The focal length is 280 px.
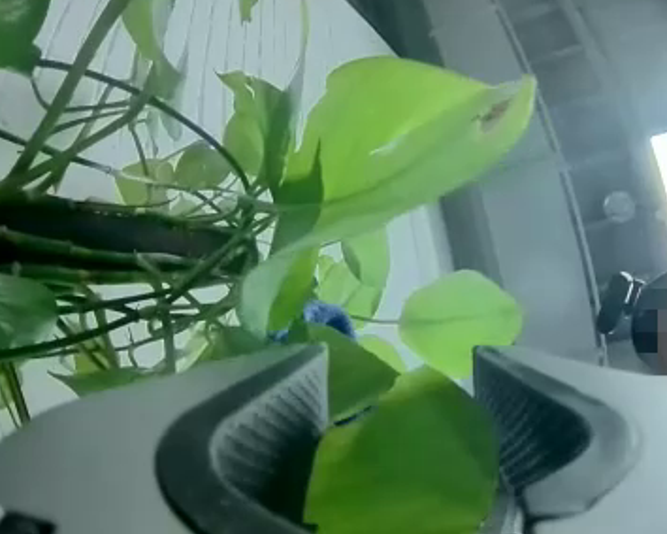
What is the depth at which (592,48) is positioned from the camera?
1222 millimetres

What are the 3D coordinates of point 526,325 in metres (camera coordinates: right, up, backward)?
(1.278, -0.456, -1.666)

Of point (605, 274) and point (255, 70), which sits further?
point (605, 274)

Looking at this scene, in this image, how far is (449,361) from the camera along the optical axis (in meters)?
0.300

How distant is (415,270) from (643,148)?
2.001 m

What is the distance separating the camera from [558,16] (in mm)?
1326

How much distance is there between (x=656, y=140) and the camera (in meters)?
0.942

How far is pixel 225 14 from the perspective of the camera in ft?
2.469

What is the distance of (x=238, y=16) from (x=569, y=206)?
6.732 feet

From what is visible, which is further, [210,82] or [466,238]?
[466,238]

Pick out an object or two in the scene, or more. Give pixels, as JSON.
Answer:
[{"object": "small leaf", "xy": [392, 502]}]

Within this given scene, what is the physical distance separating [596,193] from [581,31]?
1.458 metres

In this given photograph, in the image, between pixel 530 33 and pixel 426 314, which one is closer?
pixel 426 314

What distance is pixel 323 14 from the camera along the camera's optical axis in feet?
3.977

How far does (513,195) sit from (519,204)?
3.02 inches

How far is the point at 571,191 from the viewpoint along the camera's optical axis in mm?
1358

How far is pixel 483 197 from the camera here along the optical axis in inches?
68.33

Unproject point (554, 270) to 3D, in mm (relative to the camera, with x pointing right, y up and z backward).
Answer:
(1412, -84, -1501)
